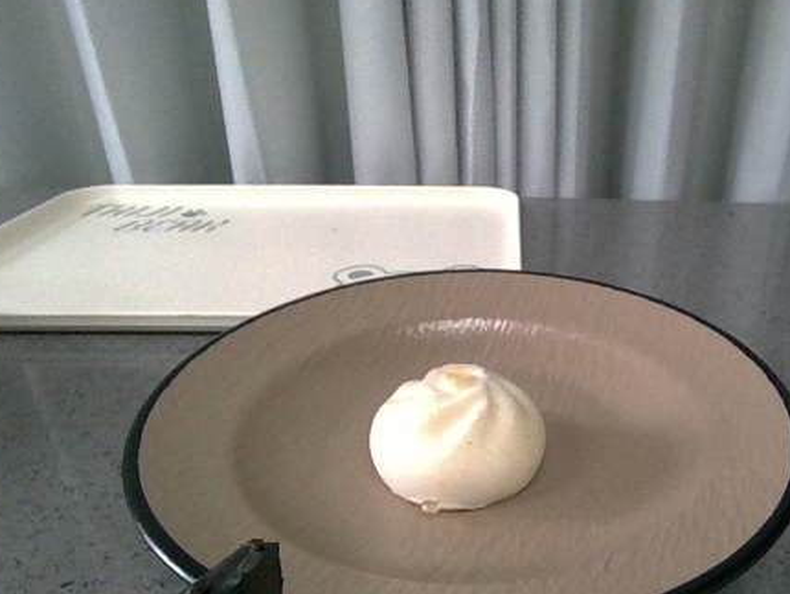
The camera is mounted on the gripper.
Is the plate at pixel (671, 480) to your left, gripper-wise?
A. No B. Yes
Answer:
A
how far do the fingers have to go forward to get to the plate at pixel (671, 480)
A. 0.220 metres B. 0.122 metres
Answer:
B
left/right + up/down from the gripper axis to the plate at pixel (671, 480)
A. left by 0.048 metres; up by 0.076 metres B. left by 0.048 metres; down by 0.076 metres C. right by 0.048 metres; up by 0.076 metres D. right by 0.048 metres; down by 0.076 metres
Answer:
D
